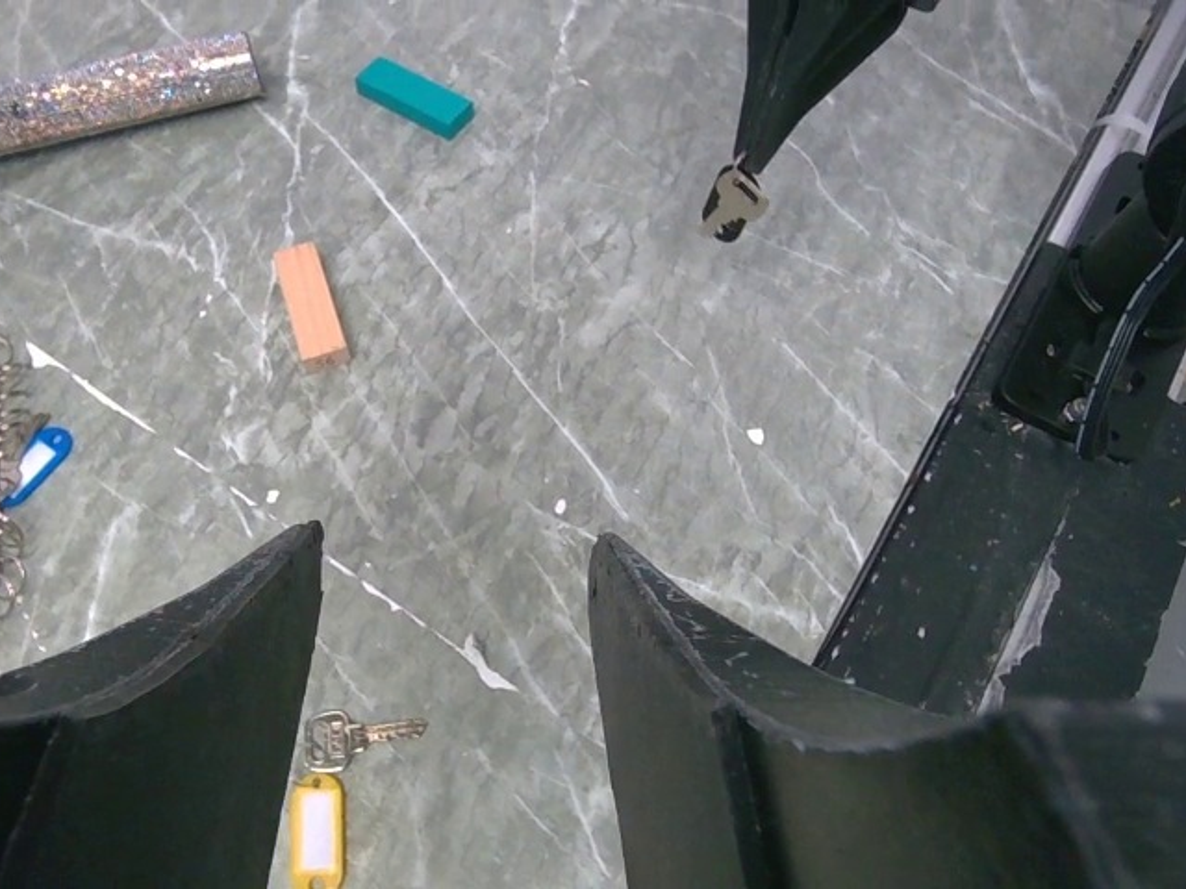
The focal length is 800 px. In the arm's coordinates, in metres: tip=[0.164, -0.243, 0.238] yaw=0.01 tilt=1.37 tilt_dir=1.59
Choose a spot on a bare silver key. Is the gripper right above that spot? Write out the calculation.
Bare silver key: at (340, 739)
Where the gripper would land: (484, 727)
Error right in the picture ≈ -0.064 m
Error up in the picture ≈ -0.006 m
Picture right, in the arm's axes = (cos(yaw), sin(yaw)) = (cos(0.01), sin(0.01)) = (1.000, 0.010)
Picture up, in the arm's axes = (-sin(yaw), cos(yaw)) = (-0.010, 1.000)
Move = error right × picture right + error up × picture up = -0.064 × (1.000, 0.010) + (-0.006) × (-0.010, 1.000) = (-0.064, -0.007) m
New position = tip + move = (0.164, -0.243) + (-0.064, -0.007) = (0.100, -0.250) m
Length of the move = √((-0.064)² + (-0.007)²) = 0.064 m
Lined up (within 0.02 m)? 0.064 ≥ 0.02, so no
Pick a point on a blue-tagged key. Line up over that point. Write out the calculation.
Blue-tagged key: at (49, 445)
Where the gripper would land: (484, 727)
Error right in the picture ≈ -0.229 m
Error up in the picture ≈ 0.135 m
Picture right, in the arm's axes = (cos(yaw), sin(yaw)) = (cos(0.01), sin(0.01)) = (1.000, 0.010)
Picture up, in the arm's axes = (-sin(yaw), cos(yaw)) = (-0.010, 1.000)
Move = error right × picture right + error up × picture up = -0.229 × (1.000, 0.010) + 0.135 × (-0.010, 1.000) = (-0.230, 0.133) m
New position = tip + move = (0.164, -0.243) + (-0.230, 0.133) = (-0.066, -0.110) m
Length of the move = √((-0.230)² + 0.133²) = 0.266 m
Lined up already (within 0.02 m)? 0.266 ≥ 0.02, so no
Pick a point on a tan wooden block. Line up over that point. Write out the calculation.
Tan wooden block: at (306, 291)
Where the gripper would land: (484, 727)
Error right in the picture ≈ -0.100 m
Error up in the picture ≈ 0.221 m
Picture right, in the arm's axes = (cos(yaw), sin(yaw)) = (cos(0.01), sin(0.01)) = (1.000, 0.010)
Picture up, in the arm's axes = (-sin(yaw), cos(yaw)) = (-0.010, 1.000)
Move = error right × picture right + error up × picture up = -0.100 × (1.000, 0.010) + 0.221 × (-0.010, 1.000) = (-0.102, 0.220) m
New position = tip + move = (0.164, -0.243) + (-0.102, 0.220) = (0.062, -0.023) m
Length of the move = √((-0.102)² + 0.220²) = 0.242 m
Lined up already (within 0.02 m)? 0.242 ≥ 0.02, so no
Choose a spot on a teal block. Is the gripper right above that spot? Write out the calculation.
Teal block: at (393, 87)
Where the gripper would land: (484, 727)
Error right in the picture ≈ -0.062 m
Error up in the picture ≈ 0.378 m
Picture right, in the arm's axes = (cos(yaw), sin(yaw)) = (cos(0.01), sin(0.01)) = (1.000, 0.010)
Picture up, in the arm's axes = (-sin(yaw), cos(yaw)) = (-0.010, 1.000)
Move = error right × picture right + error up × picture up = -0.062 × (1.000, 0.010) + 0.378 × (-0.010, 1.000) = (-0.066, 0.377) m
New position = tip + move = (0.164, -0.243) + (-0.066, 0.377) = (0.098, 0.134) m
Length of the move = √((-0.066)² + 0.377²) = 0.383 m
Lined up (within 0.02 m)? 0.383 ≥ 0.02, so no
